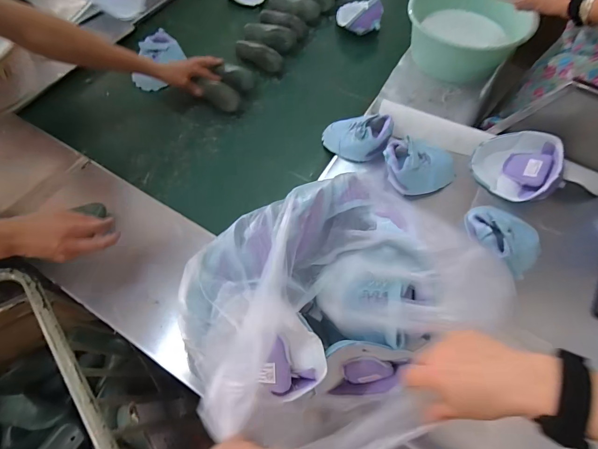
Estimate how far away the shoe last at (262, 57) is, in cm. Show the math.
Edges: (235, 43), (283, 67)
Physical size ≈ 15.2 cm
Apparent size = √((283 − 235)² + (67 − 43)²) = 54 px
Focal length ≈ 330 px
Depth = focal length × physical size / apparent size = 330 × 15.2 / 54 = 92.9 cm
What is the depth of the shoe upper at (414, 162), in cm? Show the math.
Edges: (385, 165), (454, 165)
Physical size ≈ 14.7 cm
Apparent size = 454 − 385 = 69 px
Depth = focal length × physical size / apparent size = 330 × 14.7 / 69 = 70.3 cm
